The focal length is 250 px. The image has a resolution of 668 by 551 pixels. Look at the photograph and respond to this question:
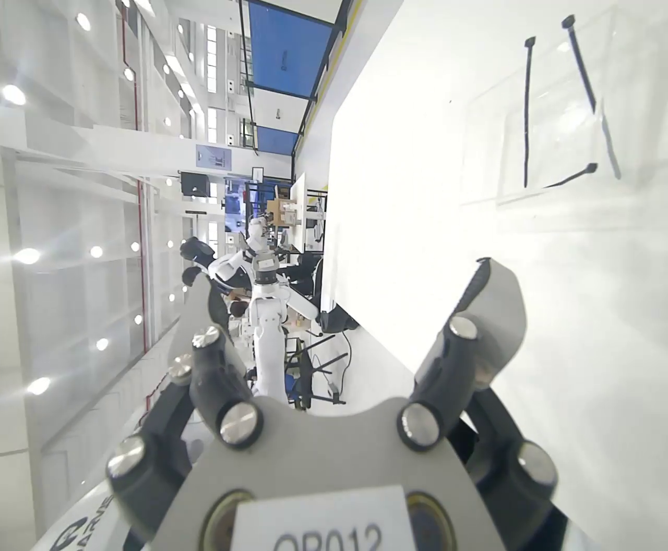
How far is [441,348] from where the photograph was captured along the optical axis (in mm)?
76

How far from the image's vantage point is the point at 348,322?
6.672 feet

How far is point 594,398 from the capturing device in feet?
0.503

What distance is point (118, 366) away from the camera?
13.486 ft

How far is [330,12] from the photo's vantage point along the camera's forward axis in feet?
7.906

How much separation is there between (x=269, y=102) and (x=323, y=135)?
1.436 meters

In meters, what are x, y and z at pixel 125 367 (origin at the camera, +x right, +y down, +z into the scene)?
(-3.968, 1.953, 4.266)

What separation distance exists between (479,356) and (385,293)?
0.344 meters

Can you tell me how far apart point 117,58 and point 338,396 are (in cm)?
559.4

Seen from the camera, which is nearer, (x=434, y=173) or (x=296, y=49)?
(x=434, y=173)

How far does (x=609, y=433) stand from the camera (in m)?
0.145

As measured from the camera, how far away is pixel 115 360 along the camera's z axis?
13.391 feet

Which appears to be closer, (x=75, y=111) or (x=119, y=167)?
(x=75, y=111)

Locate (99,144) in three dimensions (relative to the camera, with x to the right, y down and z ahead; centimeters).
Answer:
(-373.3, -182.7, 358.1)

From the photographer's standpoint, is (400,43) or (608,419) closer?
(608,419)

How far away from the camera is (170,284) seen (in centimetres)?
536.7

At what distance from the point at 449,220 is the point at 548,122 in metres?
0.118
